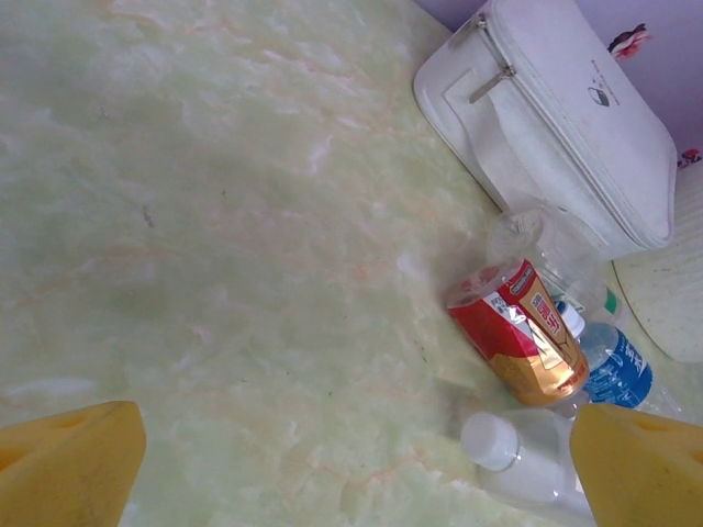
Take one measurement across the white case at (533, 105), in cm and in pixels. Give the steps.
Physical size ≈ 23.7 cm
Opposite edges: (471, 19), (638, 250)
Apparent size = √((638 − 471)² + (250 − 19)²) = 285 px
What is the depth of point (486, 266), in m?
0.338
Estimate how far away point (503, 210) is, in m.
0.394
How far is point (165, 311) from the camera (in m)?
0.209
